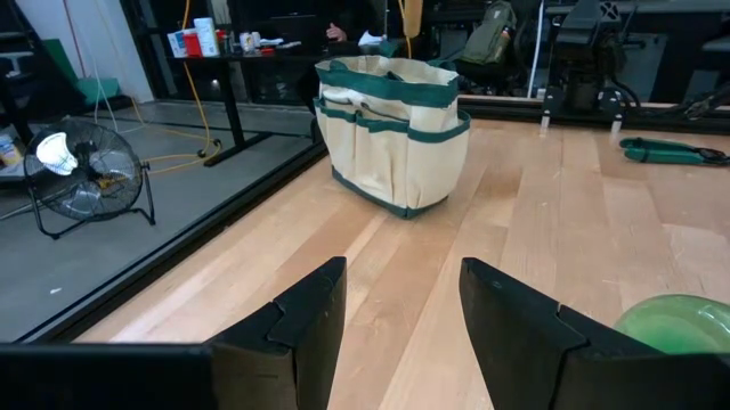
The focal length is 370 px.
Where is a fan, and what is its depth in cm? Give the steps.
Location: (87, 177)
Edges: (79, 121), (93, 220)
Apparent size = sqrt((93 - 79)^2 + (220 - 121)^2) = 100 px
Actual size ≈ 51.4 cm
Distance from the camera = focal length * actual size / apparent size = 370 * 51.4 / 100 = 190.2 cm
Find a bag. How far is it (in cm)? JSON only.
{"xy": [394, 126], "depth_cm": 35.7}
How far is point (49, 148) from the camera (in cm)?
177.5
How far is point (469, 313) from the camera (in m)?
0.096
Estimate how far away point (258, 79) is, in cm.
349.2
